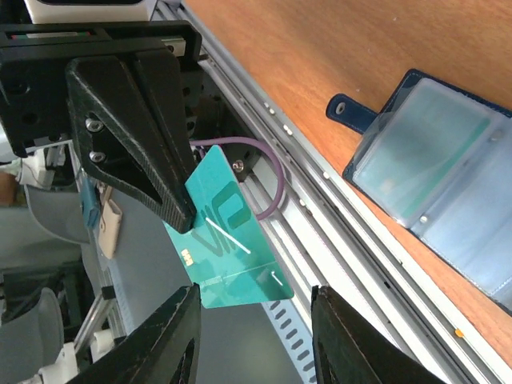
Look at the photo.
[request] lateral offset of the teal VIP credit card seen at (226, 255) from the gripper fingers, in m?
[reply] Left 0.011m
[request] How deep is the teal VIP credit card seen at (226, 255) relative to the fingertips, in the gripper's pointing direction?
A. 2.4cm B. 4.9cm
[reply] A
